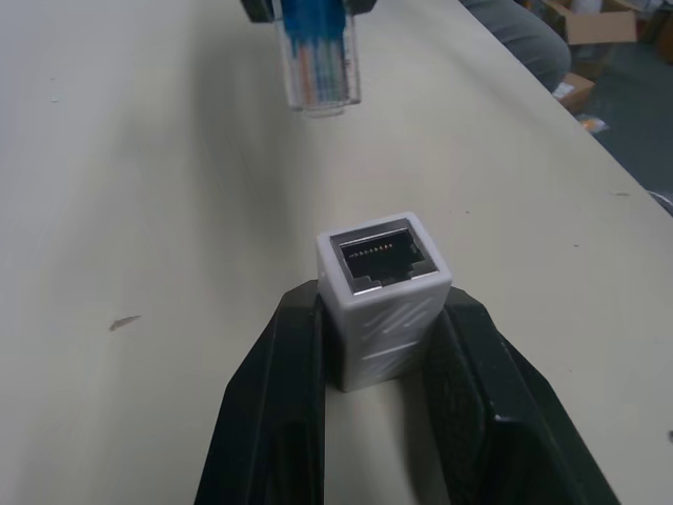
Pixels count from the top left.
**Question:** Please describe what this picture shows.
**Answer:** A white coupler with a network-style socket is held between two black gripper fingers above a pale, marked tabletop, with a clear plug on a blue cable at the top and cardboard boxes in the background.

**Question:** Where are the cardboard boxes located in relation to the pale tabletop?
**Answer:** On the floor beyond its edge

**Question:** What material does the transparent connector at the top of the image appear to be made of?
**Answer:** Clear plastic

**Question:** Quick one: depth of the spot at (320, 410)? Tell me briefly.
**Answer:** Approximately 0.065 m.

**Question:** So how far away from us is the spot at (355, 398) in this picture? Answer in a sentence.
**Answer:** The depth is 0.090 m.

**Question:** From this vantage point, how far off is the white coupler located at (384, 297)? Tell me briefly.
**Answer:** 0.069 m, roughly.

**Question:** What's the camera's distance to the spot at (41, 411)? Answer in a sentence.
**Answer:** I'd estimate 0.089 m.

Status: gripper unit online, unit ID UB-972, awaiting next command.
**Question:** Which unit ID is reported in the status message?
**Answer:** UB-972

